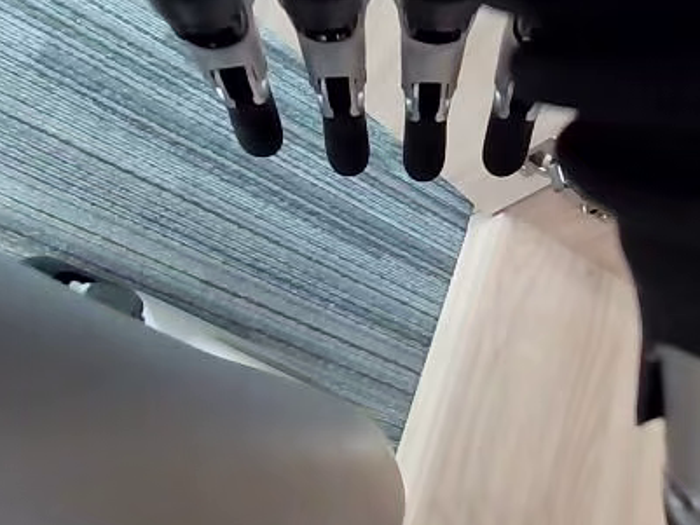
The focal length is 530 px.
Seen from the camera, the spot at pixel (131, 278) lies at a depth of 47.2 centimeters.
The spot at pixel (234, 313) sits 49.3 centimeters from the camera.
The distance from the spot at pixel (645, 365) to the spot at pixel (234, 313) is 45.8 centimeters.
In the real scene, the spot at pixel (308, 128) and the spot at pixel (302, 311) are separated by 19.1 centimeters, point to point.
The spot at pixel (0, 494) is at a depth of 7.6 centimeters.
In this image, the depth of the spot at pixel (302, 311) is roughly 51.3 centimeters.
